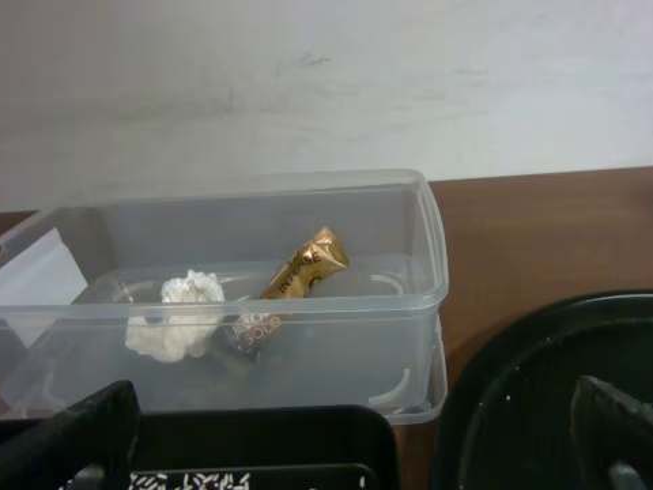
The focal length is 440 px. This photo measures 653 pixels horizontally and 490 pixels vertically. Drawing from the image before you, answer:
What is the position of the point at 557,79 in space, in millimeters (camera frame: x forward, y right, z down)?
(542, 295, -212)

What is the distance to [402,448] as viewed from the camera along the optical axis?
0.874ft

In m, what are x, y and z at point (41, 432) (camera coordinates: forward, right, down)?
(0.073, -0.045, 0.030)

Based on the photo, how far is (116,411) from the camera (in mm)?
89

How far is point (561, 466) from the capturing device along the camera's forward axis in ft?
0.792

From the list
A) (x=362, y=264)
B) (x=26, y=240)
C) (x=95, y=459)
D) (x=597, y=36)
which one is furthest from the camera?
(x=597, y=36)

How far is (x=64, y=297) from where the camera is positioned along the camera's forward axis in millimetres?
390

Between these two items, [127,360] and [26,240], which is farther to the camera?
[26,240]

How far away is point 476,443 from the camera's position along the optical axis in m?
0.261

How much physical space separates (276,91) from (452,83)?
8.83 inches

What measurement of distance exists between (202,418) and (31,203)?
0.562m

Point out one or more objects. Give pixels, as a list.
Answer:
- clear tub (426, 233)

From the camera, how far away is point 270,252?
444 mm

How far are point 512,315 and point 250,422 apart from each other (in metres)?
0.230

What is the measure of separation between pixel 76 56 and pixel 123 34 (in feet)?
0.220

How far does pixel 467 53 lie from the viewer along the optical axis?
53.5 centimetres

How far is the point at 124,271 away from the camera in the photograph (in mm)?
460

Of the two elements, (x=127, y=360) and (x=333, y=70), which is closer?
(x=127, y=360)
